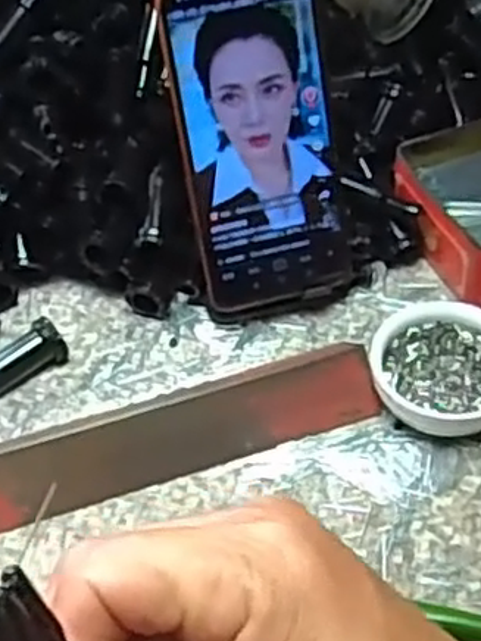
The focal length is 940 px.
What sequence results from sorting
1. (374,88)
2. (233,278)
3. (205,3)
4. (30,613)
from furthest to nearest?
(374,88) → (233,278) → (205,3) → (30,613)

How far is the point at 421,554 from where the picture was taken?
0.421 metres

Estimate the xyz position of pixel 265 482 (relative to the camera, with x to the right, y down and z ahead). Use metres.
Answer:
(0.012, 0.077, 0.450)

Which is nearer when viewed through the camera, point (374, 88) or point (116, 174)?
point (116, 174)

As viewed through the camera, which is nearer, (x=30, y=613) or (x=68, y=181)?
(x=30, y=613)

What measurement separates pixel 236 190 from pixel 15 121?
0.480ft

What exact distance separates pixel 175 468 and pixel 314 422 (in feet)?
0.234

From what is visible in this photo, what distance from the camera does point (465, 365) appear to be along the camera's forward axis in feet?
1.556

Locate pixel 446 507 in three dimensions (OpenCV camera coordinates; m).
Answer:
(0.094, 0.086, 0.436)

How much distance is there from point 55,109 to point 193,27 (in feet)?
0.390

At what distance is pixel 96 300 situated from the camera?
1.770ft

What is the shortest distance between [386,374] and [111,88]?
0.229 metres

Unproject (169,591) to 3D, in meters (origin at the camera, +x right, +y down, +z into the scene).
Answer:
(-0.014, 0.054, 0.191)

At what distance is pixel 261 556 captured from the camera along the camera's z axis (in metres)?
0.190

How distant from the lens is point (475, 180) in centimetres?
57.5

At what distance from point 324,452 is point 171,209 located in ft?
0.523

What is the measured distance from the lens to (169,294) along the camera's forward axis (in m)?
0.523

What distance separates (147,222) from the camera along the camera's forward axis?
0.512 m

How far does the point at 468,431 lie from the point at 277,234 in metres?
0.138

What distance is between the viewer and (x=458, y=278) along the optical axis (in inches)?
20.01

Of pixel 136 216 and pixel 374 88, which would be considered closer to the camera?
pixel 136 216

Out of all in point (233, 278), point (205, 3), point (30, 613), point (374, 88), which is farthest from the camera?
point (374, 88)

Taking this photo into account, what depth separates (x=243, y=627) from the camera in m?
0.187
